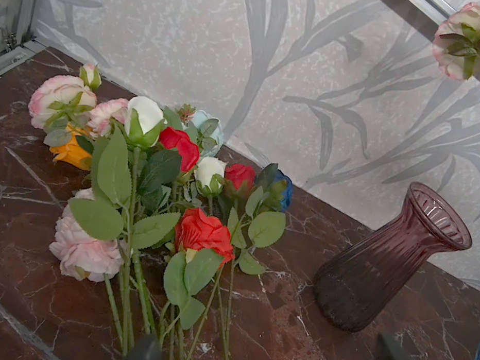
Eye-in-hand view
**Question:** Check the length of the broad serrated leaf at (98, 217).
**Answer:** 4.9 cm.

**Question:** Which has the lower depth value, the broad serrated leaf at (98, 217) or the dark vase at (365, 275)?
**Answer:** The broad serrated leaf.

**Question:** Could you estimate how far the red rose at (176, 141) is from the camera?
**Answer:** 43.2 cm.

